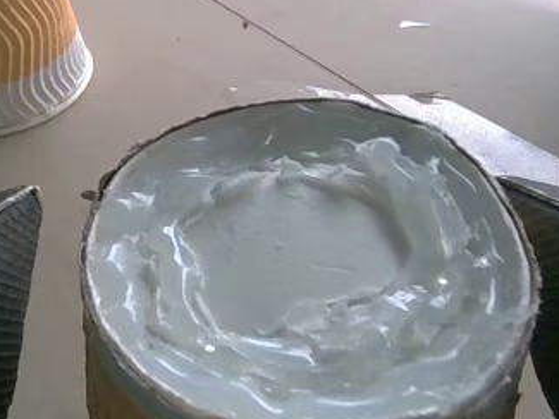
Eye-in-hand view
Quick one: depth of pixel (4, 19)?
8.0 inches

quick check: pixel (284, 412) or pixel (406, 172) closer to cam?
Pixel (284, 412)

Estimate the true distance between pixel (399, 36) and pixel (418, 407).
8.7 inches

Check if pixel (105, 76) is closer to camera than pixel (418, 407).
Nope

